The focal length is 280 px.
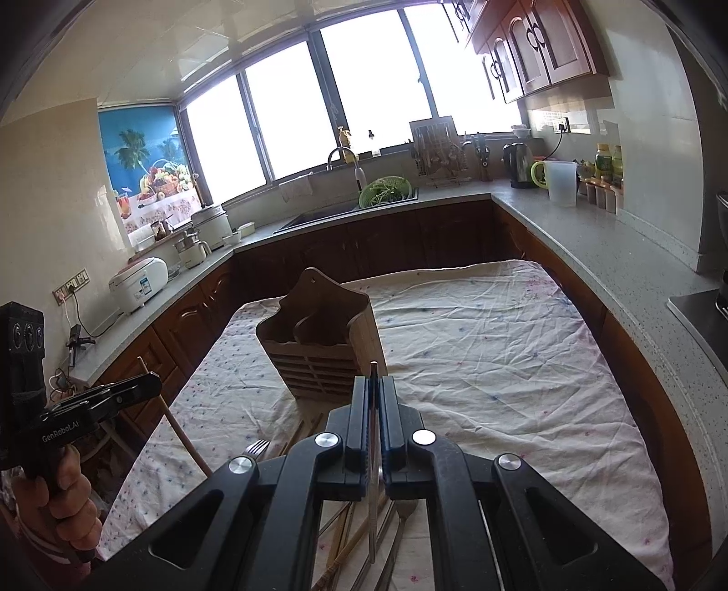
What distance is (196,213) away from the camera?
1600 mm

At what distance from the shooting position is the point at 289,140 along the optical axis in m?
1.787

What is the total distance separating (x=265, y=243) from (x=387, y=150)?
1.012 metres

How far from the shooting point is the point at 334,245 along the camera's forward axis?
4.566 feet

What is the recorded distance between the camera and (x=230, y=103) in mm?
1611

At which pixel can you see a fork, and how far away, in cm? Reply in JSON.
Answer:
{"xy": [257, 448], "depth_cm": 33.8}

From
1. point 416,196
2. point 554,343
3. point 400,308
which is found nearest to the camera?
point 554,343

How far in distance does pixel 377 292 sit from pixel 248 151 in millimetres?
2016

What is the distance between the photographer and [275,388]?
0.450 metres

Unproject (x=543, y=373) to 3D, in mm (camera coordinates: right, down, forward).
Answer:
(240, 85, 329)

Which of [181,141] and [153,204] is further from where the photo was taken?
[181,141]

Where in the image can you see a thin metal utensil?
(373, 500)

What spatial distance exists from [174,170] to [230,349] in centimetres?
209.4

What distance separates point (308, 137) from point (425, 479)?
2215mm

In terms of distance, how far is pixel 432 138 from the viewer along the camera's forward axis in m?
1.342

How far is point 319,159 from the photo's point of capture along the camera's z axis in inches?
72.63

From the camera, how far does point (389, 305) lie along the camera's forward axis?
0.586m

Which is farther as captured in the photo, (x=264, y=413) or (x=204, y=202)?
(x=204, y=202)

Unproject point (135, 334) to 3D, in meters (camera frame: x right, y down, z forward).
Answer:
(-0.949, 0.091, 0.838)
